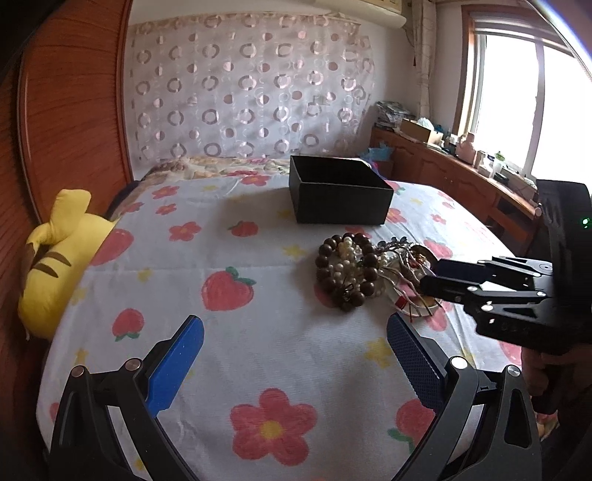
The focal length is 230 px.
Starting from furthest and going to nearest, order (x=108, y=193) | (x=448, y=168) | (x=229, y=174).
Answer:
1. (x=448, y=168)
2. (x=229, y=174)
3. (x=108, y=193)

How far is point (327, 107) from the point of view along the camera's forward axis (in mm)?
1805

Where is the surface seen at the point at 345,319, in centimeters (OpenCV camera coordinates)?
(4.2, 5.7, 18.3)

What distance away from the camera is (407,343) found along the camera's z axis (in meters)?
0.085

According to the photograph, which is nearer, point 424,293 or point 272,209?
point 424,293

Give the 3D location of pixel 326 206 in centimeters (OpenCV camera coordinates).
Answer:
(3.9, -5.6, 27.8)

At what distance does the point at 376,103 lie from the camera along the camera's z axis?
1850 mm

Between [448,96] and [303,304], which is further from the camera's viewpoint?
[448,96]

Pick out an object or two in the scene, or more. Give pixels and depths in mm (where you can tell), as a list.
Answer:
- wooden wardrobe (67, 111)
- yellow plush toy (56, 259)
- patterned curtain (241, 85): 1535 mm

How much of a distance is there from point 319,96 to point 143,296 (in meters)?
2.166

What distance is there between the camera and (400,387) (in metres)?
0.133

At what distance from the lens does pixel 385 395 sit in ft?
0.423

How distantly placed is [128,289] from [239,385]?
0.147 metres

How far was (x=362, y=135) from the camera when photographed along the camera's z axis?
2034 mm

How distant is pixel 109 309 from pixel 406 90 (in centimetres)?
271.6

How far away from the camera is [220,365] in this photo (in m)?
0.141

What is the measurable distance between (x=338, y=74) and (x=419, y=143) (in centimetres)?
98.0

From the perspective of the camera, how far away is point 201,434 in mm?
98
